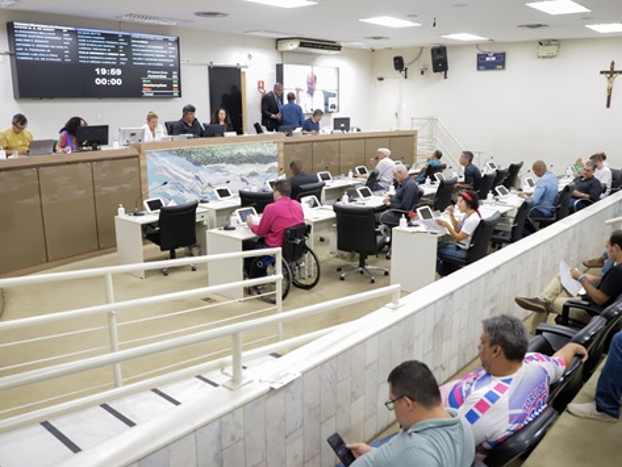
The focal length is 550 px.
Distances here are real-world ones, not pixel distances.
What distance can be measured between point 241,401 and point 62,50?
27.4 ft

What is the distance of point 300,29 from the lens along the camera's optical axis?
10.6 meters

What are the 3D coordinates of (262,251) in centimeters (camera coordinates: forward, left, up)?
(408, 36, -13)

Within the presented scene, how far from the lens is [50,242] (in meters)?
6.76

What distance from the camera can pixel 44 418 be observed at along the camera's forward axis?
213cm

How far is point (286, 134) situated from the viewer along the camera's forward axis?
9878mm

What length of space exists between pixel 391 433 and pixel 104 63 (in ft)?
27.5

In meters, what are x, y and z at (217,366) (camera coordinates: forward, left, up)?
(2.70, 0.45, -0.64)

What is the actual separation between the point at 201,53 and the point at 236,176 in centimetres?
380

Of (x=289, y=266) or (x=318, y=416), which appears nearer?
(x=318, y=416)

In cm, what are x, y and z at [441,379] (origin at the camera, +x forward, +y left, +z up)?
(384, -91, -102)

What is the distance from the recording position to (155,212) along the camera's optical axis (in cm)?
679

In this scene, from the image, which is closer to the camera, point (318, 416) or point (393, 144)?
point (318, 416)

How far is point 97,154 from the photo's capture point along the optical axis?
7089mm

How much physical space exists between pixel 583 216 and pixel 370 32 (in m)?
6.34

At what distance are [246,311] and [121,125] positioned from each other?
6077 millimetres

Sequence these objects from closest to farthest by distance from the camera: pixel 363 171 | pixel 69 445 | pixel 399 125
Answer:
pixel 69 445
pixel 363 171
pixel 399 125

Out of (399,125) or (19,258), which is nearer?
(19,258)

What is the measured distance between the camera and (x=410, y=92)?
589 inches

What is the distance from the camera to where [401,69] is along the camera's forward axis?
1478 cm

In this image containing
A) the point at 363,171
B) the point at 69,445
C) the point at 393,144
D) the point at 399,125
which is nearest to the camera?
the point at 69,445

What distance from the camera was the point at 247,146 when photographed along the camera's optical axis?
29.1 ft

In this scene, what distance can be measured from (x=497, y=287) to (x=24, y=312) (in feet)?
14.4
